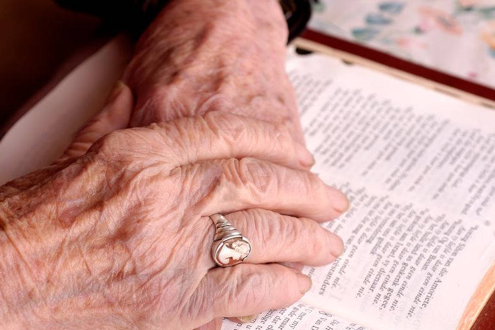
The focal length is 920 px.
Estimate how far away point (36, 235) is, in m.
0.350
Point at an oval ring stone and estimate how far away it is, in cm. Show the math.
Position in the image: (232, 251)
Endpoints: (214, 259), (250, 244)
Size in pixels = √((250 - 214)² + (259 - 244)²) = 39 px
Actual size ≈ 1.5 cm
Depth = focal length · actual size / size in pixels = 920 · 1.5 / 39 = 35.4 cm
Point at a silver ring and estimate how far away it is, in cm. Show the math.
Position in the image: (228, 243)
Endpoints: (217, 213), (235, 264)
Size in pixels = √((235 - 217)² + (264 - 213)²) = 54 px
Actual size ≈ 2.1 cm
Depth = focal length · actual size / size in pixels = 920 · 2.1 / 54 = 35.8 cm
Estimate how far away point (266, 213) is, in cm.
37.9
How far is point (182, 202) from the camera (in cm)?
36.7
